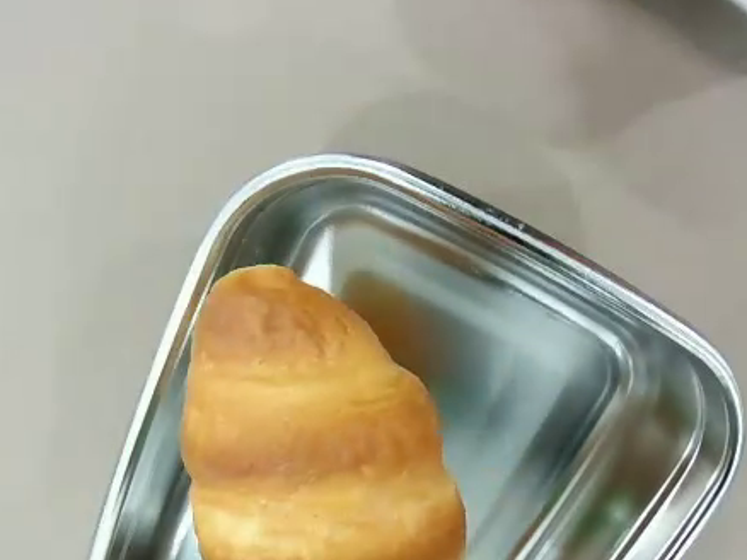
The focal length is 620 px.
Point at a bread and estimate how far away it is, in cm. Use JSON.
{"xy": [330, 514], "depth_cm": 8.9}
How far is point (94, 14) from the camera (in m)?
0.153
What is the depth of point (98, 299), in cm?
18.1
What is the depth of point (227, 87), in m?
0.158
